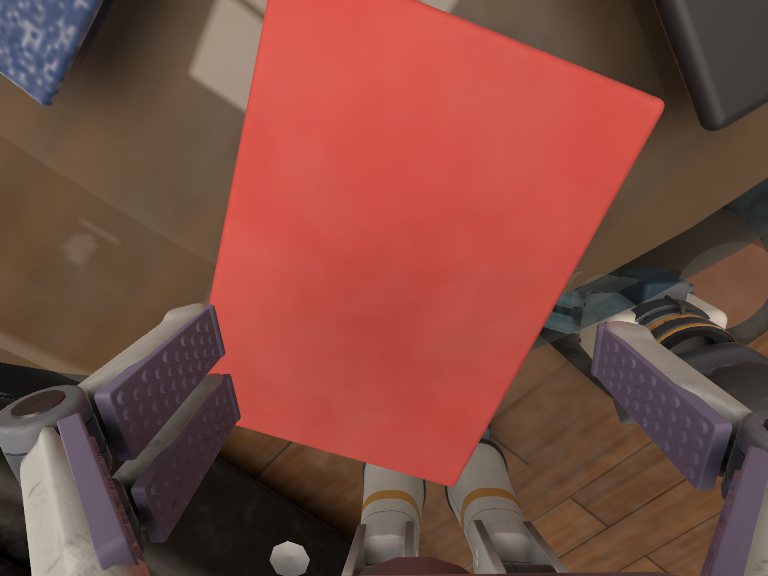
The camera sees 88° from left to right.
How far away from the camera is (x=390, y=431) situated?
21.7 centimetres

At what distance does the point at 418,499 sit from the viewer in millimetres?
682

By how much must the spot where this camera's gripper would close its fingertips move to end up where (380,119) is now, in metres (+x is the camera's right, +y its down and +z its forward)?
(-0.009, -0.091, 0.028)

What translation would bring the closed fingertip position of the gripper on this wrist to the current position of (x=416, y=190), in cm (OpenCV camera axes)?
(0.6, -6.4, 3.8)

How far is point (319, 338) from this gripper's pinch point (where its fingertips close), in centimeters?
7.7

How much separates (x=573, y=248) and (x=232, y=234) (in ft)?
0.51

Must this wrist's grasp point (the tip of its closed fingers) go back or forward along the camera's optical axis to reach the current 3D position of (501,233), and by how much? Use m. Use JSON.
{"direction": "forward", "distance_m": 0.044}

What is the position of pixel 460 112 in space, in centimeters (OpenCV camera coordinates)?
(3.1, -7.0, 15.7)

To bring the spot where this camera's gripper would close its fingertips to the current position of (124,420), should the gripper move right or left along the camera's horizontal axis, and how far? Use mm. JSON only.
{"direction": "left", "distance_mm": 64}

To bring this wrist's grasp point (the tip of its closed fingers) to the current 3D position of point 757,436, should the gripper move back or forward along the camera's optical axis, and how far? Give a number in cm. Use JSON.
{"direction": "back", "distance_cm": 5.5}

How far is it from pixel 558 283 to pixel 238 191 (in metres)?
0.15

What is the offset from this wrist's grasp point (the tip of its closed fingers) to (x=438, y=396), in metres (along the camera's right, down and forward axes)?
(0.021, 0.035, 0.077)

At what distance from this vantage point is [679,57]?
16.1cm

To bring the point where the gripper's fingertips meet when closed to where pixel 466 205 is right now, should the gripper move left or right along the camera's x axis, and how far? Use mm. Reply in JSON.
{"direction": "right", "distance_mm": 28}

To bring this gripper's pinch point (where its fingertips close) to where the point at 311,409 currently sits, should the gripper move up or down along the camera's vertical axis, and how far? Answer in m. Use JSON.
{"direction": "down", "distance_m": 0.044}

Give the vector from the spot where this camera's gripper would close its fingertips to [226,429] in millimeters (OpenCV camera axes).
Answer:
(-59, 24, -1)

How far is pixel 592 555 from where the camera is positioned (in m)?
0.95

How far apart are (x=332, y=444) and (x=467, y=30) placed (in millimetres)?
208

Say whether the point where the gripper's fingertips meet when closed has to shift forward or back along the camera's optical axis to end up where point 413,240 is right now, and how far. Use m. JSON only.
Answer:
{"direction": "forward", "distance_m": 0.046}

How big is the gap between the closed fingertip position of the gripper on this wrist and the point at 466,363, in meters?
0.08
